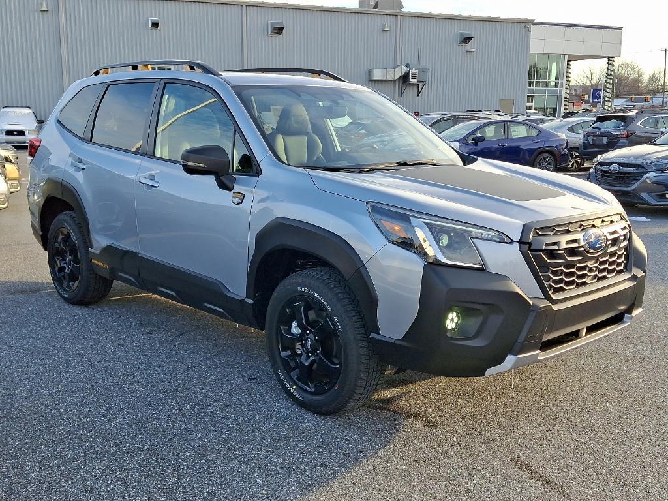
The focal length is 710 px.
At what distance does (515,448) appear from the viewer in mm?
3363

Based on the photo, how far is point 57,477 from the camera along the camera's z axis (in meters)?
3.08

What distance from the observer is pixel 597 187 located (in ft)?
14.1

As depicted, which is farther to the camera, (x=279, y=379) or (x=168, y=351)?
(x=168, y=351)

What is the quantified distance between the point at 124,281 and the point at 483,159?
8.83 ft

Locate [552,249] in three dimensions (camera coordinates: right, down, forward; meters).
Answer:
(1.02, 0.00, 3.31)

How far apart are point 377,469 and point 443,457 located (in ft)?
1.09

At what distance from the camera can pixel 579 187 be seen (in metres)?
4.09

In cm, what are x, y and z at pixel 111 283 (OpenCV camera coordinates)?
(-177, 26, 563)

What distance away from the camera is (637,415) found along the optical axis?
3.72m

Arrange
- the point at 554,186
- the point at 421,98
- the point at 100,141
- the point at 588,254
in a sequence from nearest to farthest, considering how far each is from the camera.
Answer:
the point at 588,254
the point at 554,186
the point at 100,141
the point at 421,98

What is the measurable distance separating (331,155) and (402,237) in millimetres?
1072

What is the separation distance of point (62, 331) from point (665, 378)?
13.3ft

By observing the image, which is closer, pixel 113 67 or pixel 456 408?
pixel 456 408

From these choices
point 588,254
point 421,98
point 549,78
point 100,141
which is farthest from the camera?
point 549,78

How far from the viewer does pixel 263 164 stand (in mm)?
3951

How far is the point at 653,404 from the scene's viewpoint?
3873 millimetres

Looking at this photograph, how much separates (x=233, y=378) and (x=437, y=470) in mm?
1534

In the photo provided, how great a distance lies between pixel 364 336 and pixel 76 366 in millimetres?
2047

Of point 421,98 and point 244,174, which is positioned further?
point 421,98

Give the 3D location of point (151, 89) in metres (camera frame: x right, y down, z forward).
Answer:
(-1.26, -1.11, 4.88)

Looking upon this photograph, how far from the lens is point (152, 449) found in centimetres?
333

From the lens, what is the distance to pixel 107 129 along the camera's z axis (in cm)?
525
